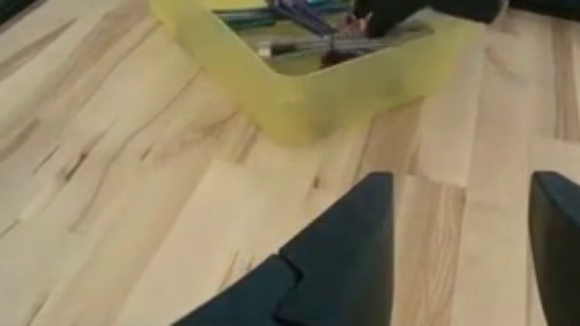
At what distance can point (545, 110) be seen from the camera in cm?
52.6

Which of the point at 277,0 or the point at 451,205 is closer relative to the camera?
the point at 451,205

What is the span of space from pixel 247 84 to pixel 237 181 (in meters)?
0.076

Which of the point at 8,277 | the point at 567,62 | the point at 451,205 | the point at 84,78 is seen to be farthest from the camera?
the point at 567,62

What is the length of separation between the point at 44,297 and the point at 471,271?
0.799 feet

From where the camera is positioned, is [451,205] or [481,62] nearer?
[451,205]

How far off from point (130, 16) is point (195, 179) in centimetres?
22.4

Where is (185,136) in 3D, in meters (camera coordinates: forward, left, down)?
(0.485, 0.072, -0.020)

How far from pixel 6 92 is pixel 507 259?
1.250ft

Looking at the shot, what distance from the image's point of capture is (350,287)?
0.069 meters

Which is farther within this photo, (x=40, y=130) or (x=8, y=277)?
(x=40, y=130)

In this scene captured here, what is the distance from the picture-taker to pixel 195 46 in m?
0.544

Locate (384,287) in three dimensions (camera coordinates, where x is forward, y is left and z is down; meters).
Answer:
(0.091, -0.013, 0.017)

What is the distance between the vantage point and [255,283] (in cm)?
7.1

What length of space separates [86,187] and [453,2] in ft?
0.883

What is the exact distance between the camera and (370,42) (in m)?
0.535

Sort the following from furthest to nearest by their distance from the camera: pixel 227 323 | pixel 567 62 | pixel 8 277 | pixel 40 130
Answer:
pixel 567 62 → pixel 40 130 → pixel 8 277 → pixel 227 323

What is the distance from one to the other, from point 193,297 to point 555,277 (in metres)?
0.313

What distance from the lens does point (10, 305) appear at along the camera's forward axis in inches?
15.01

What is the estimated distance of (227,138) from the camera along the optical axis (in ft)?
1.590

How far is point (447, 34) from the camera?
0.490 meters

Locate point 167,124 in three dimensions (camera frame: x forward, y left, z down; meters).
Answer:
(0.494, 0.087, -0.029)

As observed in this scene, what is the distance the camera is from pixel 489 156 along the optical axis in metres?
0.479
